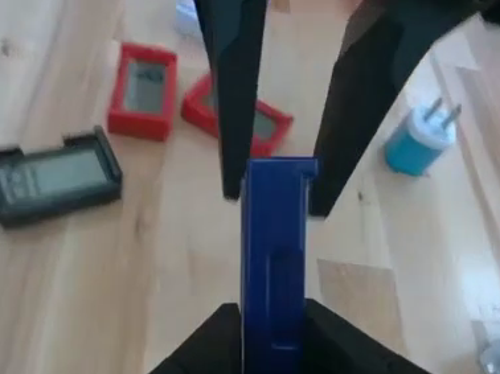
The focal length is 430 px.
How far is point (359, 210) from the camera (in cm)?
26.0
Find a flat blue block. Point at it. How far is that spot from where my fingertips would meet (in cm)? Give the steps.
Where the fingertips would meet: at (271, 316), depth ≈ 11.0 cm
Flat blue block: at (278, 283), depth ≈ 9.5 cm
Ahead = object depth − fingertip depth = 9.5 − 11.0 = -1.5 cm
Right of the fingertips ≈ 0.0 cm
Down from the fingertips ≈ -1.0 cm
Straight-line distance = √(ahead² + right² + down²) = √((-1.5)² + 0.0² + (-1.0)²) = 1.8 cm
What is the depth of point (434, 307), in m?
0.238
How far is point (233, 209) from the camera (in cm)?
23.8
